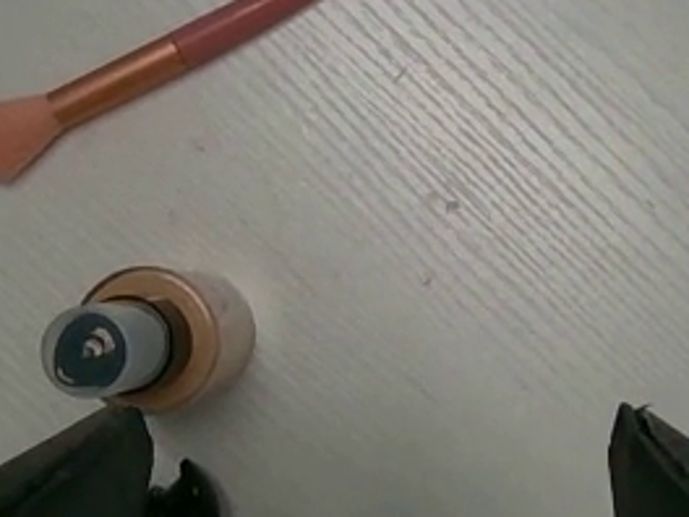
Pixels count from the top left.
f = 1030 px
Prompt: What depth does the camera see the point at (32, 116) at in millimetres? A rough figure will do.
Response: 305 millimeters

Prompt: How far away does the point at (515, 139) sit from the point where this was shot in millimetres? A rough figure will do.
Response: 298 millimeters

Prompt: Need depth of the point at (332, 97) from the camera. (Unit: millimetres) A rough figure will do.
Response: 302 millimeters

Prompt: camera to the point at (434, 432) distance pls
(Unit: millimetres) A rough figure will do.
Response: 296 millimeters

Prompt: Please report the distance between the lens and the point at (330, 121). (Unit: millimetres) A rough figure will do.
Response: 302 millimeters

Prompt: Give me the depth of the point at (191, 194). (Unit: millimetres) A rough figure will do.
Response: 305 millimeters

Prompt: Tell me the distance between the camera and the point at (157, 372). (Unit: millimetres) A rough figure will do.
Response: 228 millimeters

